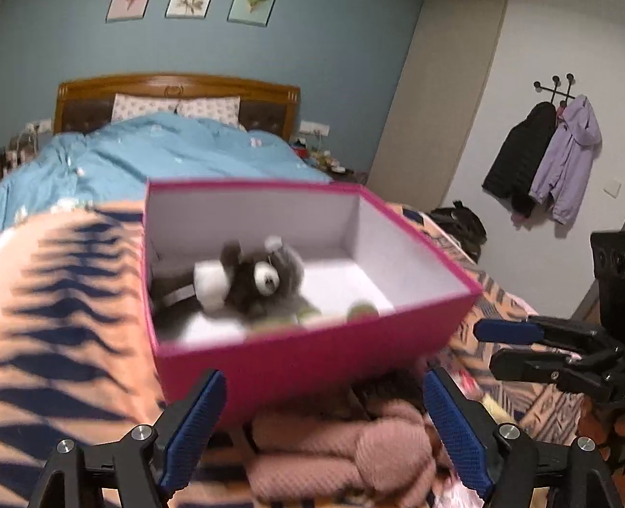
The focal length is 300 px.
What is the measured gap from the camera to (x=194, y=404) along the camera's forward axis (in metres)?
0.079

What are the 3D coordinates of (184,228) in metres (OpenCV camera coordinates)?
(-0.155, -0.034, 0.337)

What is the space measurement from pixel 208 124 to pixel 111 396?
163.3 centimetres

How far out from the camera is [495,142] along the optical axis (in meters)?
1.515

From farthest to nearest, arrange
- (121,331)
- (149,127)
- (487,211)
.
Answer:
1. (487,211)
2. (149,127)
3. (121,331)

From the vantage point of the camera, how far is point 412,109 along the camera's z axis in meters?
2.112

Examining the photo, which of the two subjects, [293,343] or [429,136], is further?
[429,136]

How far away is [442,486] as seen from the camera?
17.5 centimetres

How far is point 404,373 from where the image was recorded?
0.846 ft

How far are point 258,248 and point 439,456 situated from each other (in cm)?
33.1

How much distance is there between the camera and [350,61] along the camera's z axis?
2.015 metres

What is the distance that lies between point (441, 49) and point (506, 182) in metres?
1.261

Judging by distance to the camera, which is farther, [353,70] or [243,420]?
[353,70]

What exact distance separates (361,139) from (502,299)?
88.25 inches

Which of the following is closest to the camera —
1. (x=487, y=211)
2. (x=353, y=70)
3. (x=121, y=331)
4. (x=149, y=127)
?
(x=121, y=331)

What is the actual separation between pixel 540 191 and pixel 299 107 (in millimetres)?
1752

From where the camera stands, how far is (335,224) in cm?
44.2

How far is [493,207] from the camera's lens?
156.0 centimetres

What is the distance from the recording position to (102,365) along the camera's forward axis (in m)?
0.195

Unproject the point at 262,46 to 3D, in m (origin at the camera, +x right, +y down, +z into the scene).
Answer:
(-0.374, -1.514, 1.751)

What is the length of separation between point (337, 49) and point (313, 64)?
24.5 centimetres

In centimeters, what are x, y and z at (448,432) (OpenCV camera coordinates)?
(4.4, 5.6, 7.6)

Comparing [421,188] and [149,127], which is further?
[421,188]
